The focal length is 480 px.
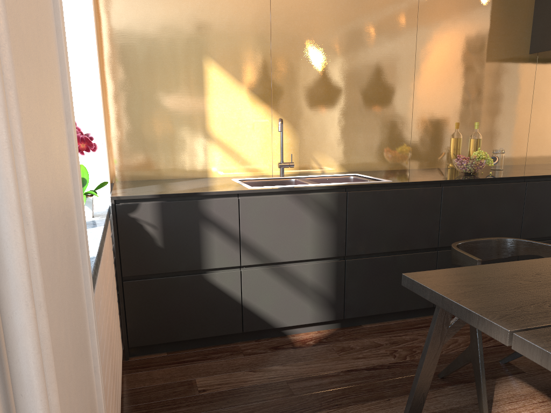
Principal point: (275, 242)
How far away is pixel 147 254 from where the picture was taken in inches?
96.8

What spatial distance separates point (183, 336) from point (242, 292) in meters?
0.40

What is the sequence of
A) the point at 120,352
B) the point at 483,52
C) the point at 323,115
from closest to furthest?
the point at 120,352, the point at 323,115, the point at 483,52

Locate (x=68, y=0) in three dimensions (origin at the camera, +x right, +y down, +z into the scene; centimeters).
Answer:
(-100, -117, 230)

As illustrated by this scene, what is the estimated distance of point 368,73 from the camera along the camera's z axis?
3.32 m

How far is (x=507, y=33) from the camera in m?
3.56

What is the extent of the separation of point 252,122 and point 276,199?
0.82 meters

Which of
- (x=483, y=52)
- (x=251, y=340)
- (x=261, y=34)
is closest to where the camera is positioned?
(x=251, y=340)

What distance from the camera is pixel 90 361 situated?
3.87ft

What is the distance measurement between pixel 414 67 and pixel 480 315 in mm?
2533

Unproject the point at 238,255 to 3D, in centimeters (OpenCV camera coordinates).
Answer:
(-20, 7, 260)

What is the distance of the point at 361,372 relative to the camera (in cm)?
240

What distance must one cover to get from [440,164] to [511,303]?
238cm

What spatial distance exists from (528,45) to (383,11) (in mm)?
1255

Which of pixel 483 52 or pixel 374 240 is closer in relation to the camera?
pixel 374 240

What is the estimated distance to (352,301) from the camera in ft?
9.44

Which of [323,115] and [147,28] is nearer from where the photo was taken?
[147,28]

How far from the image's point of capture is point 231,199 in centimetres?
252

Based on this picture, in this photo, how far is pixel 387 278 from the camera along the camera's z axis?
2912mm

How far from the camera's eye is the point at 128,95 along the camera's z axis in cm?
291

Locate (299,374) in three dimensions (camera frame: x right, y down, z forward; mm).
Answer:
(123, 665, 2399)

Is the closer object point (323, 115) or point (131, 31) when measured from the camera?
point (131, 31)

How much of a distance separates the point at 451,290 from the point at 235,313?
4.53ft
